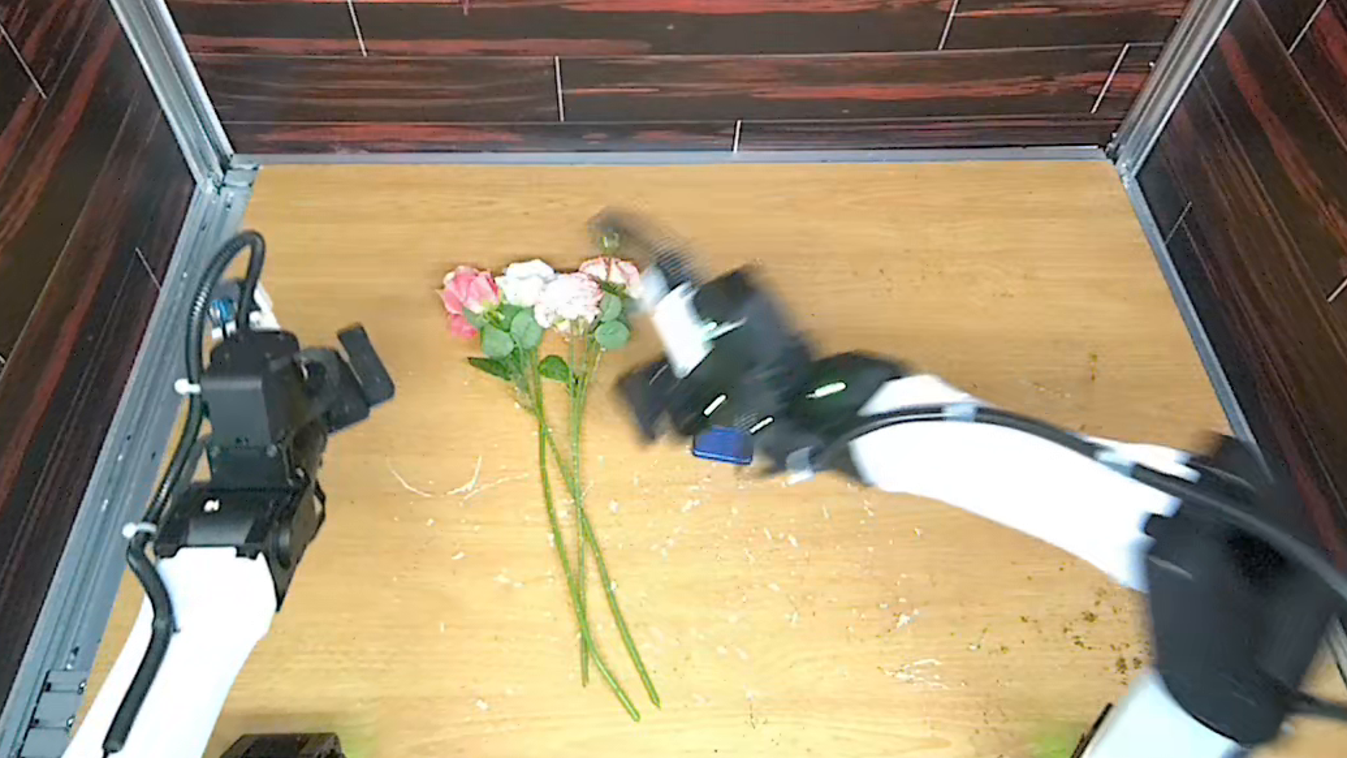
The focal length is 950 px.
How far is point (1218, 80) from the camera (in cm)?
107.8
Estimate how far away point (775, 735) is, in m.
0.806
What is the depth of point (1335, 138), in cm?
88.8
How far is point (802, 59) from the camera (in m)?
1.125
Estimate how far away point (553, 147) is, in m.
1.249
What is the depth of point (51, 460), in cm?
92.8
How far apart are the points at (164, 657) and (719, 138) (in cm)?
90.0
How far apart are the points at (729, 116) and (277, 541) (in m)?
0.787
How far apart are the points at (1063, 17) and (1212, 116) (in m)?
0.202
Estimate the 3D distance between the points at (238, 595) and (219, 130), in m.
0.816
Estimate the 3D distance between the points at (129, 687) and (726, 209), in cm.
83.9
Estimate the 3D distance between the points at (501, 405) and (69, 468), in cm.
43.3
